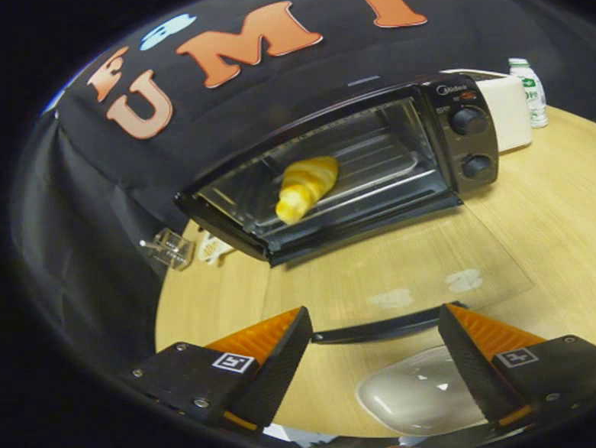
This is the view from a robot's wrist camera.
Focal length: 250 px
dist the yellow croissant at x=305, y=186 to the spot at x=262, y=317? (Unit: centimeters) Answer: 22.2 cm
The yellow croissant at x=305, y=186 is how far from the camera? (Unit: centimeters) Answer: 31.8 cm
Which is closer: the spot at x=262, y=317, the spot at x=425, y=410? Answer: The spot at x=425, y=410
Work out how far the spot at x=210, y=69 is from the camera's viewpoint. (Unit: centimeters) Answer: 62.7 cm
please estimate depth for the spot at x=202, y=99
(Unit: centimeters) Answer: 71.7 cm
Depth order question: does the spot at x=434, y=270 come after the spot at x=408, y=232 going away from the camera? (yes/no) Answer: No
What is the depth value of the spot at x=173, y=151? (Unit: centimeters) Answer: 88.8 cm
